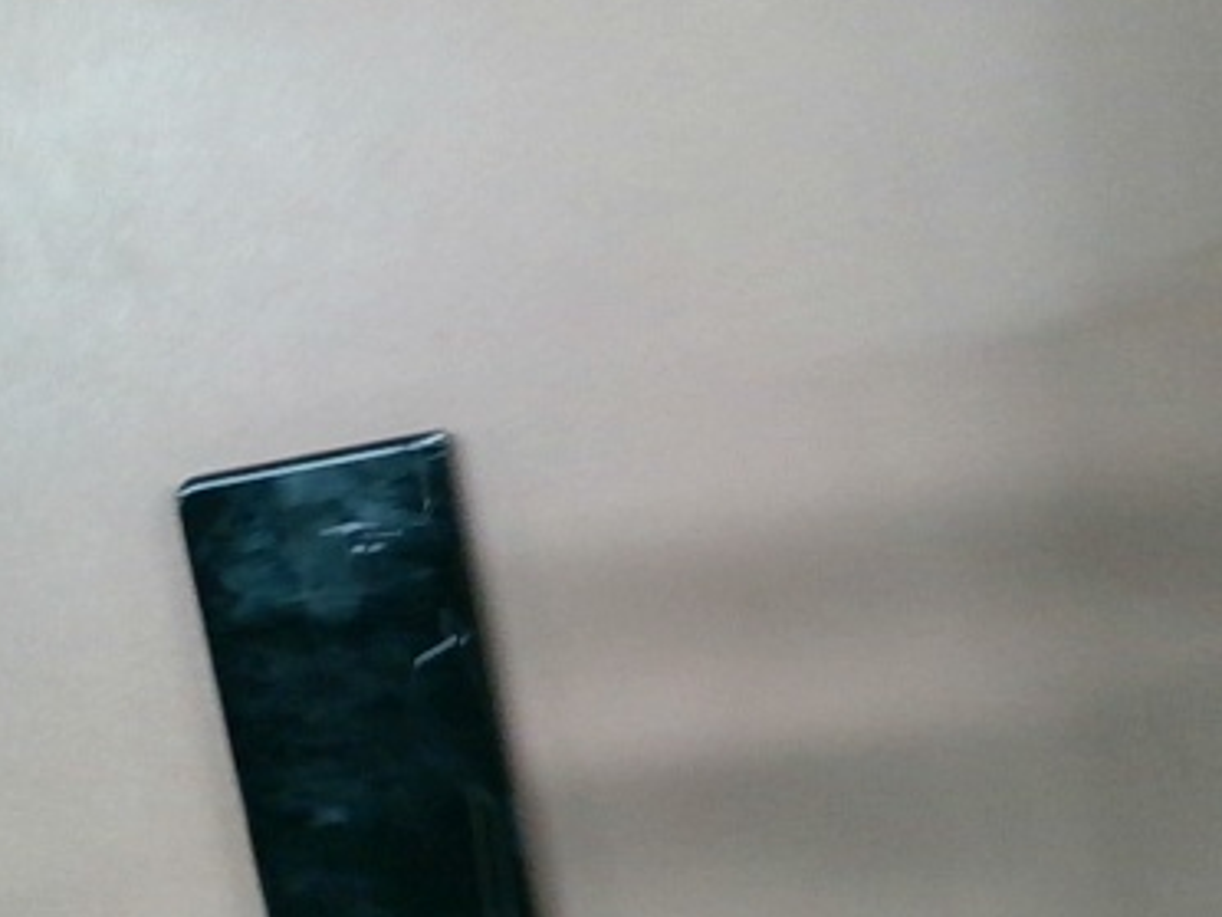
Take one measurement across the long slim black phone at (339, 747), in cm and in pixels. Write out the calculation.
Real span: about 7.2 cm
Edge pixels: (237, 766), (499, 718)
Span in the image = sqrt((499 - 237)^2 + (766 - 718)^2) = 266 px
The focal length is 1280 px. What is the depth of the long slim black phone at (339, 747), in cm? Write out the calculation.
Distance = focal length * real span / span in the image = 1280 * 7.2 / 266 = 34.6 cm
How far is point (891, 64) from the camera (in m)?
0.321
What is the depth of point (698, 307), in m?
0.329
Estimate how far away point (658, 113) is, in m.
0.323
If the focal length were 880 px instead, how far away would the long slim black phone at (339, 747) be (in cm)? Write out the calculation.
Distance = focal length * real span / span in the image = 880 * 7.2 / 266 = 23.8 cm
